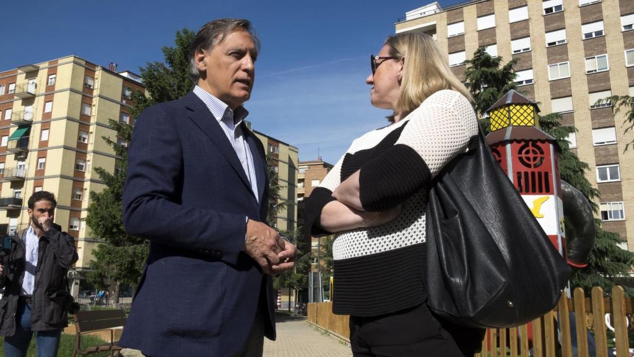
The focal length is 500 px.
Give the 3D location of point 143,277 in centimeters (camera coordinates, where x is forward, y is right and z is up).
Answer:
(201, -70, -40)

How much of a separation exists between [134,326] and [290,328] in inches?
1000

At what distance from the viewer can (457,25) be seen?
47.2 meters

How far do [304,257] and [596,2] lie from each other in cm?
3431

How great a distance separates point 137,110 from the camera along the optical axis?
2622cm

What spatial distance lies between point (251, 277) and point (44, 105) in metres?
65.6

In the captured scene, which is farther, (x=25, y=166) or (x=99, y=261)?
(x=25, y=166)

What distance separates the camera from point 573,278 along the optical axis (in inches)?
869

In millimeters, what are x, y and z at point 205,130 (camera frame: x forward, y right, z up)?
(2174, -490, 210)

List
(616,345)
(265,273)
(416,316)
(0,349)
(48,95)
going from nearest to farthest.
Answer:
(416,316) → (265,273) → (616,345) → (0,349) → (48,95)

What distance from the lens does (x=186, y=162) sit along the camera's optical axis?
2051 millimetres

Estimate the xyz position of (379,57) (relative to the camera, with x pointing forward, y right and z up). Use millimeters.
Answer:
(2455, 311, 599)

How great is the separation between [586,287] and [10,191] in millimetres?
60938

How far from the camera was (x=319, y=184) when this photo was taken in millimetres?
2555

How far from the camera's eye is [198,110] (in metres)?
2.26

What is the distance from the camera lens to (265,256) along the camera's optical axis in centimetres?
201

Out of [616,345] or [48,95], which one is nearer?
[616,345]

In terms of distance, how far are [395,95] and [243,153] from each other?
791mm

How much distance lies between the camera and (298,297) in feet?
238

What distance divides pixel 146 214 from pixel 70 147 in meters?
62.0

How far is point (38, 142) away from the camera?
5834 cm

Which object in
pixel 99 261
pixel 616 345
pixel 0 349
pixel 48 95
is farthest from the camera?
pixel 48 95
